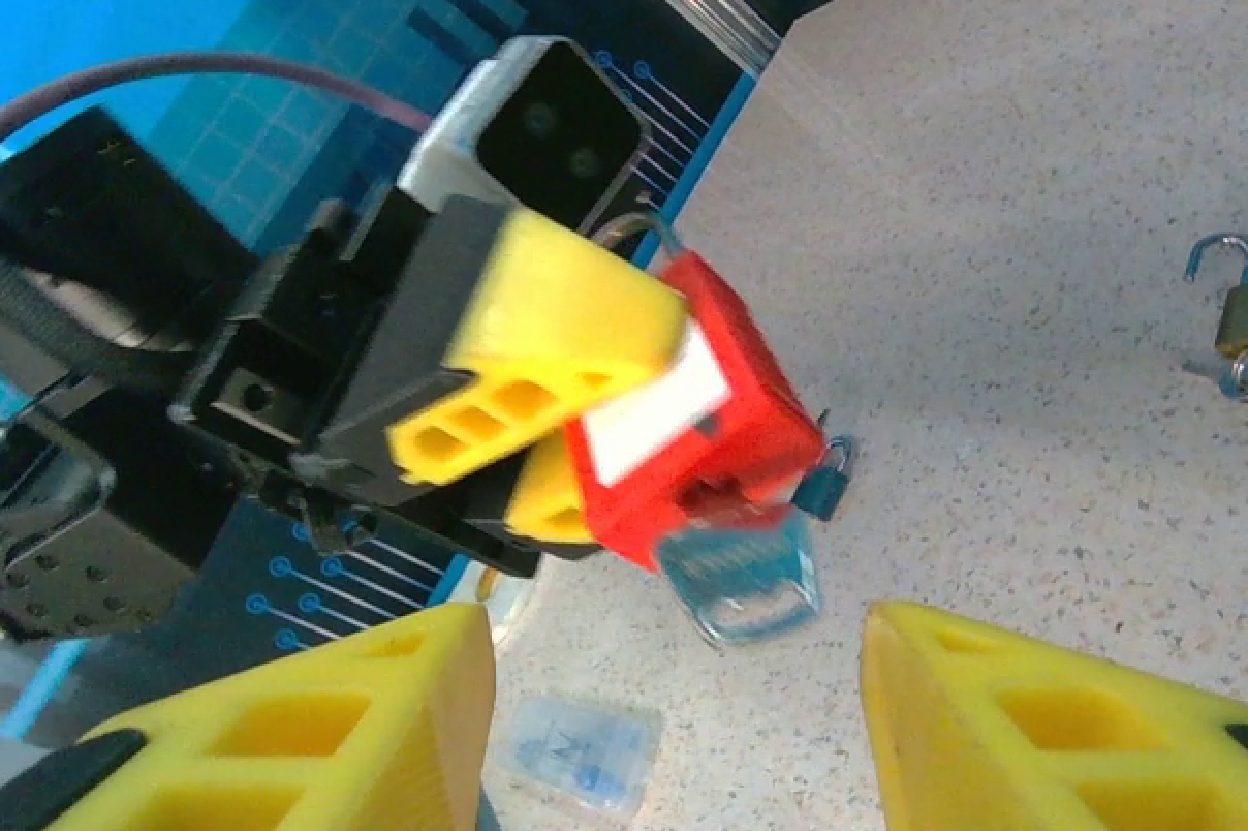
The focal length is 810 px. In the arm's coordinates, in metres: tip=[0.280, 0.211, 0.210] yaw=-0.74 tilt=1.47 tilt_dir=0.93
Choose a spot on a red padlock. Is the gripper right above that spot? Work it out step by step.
Red padlock: at (724, 428)
Going straight down, the gripper lands: below the image
Offset right in the image ~ 0.005 m
Offset up in the image ~ 0.039 m
Image right, in the arm's axes = (cos(yaw), sin(yaw)) = (cos(-0.74), sin(-0.74)) = (0.738, -0.674)
Image up, in the arm's axes = (-sin(yaw), cos(yaw)) = (0.674, 0.738)
Move = offset right * image right + offset up * image up = 0.005 * (0.738, -0.674) + 0.039 * (0.674, 0.738) = (0.030, 0.025) m
Goal = tip + move = (0.280, 0.211) + (0.030, 0.025) = (0.310, 0.236) m
Distance to move = sqrt(0.030**2 + 0.025**2) = 0.039 m
Lined up (within 0.02 m)? 0.039 >= 0.02, so no
